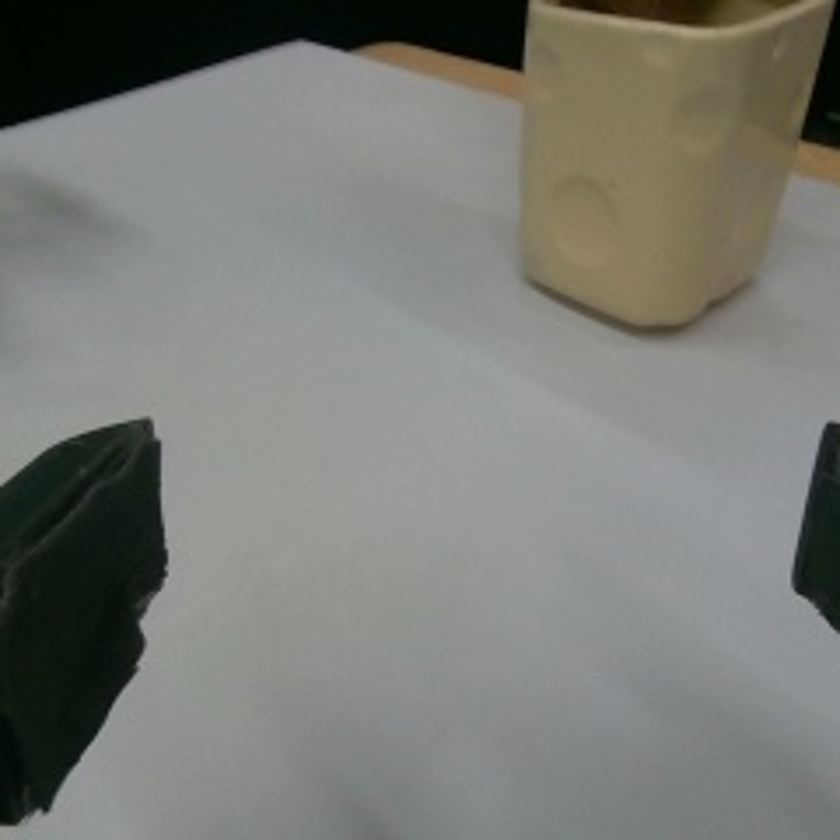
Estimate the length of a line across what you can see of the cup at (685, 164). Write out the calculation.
True size: about 9.7 cm
Edge pixels: (523, 164), (792, 164)
Size in the image = 792 - 523 = 269 px
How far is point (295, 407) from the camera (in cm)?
27.3
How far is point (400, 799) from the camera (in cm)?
16.7
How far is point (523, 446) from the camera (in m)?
0.250
